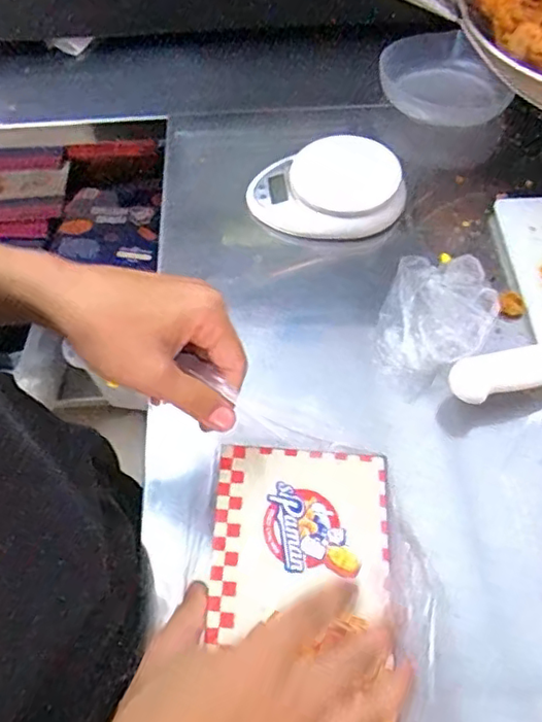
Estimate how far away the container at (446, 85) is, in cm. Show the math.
Endpoints: (382, 91), (512, 92)
True size ≈ 15.4 cm
Apparent size = √((512 − 382)² + (92 − 91)²) = 130 px
Focal length ≈ 630 px
Distance = focal length × true size ÷ apparent size = 630 × 15.4 ÷ 130 = 74.6 cm
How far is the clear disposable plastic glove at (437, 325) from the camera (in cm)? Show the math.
Endpoints: (417, 256), (417, 381)
True size ≈ 10.9 cm
Apparent size = 381 − 256 = 125 px
Distance = focal length × true size ÷ apparent size = 630 × 10.9 ÷ 125 = 54.9 cm
